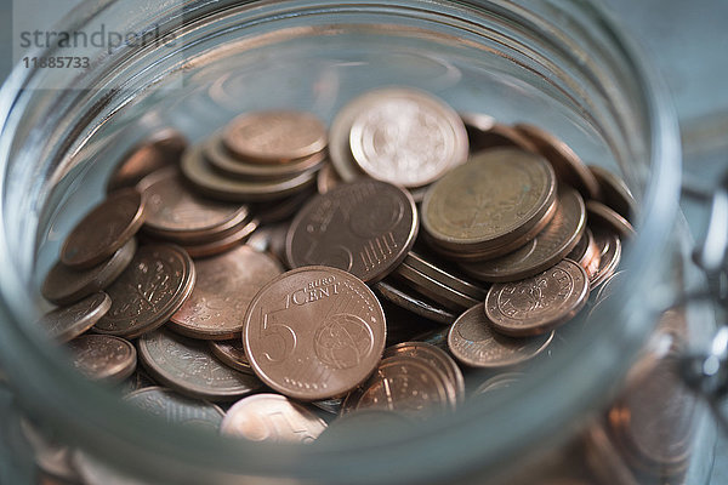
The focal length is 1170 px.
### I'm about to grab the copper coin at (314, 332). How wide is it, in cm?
2.1

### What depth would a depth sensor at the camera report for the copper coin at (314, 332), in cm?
17.3

